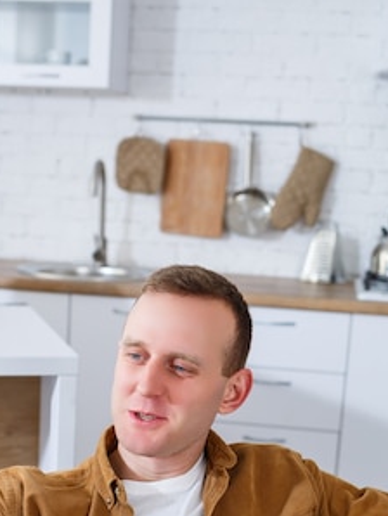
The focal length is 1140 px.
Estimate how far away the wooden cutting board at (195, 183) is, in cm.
427.7
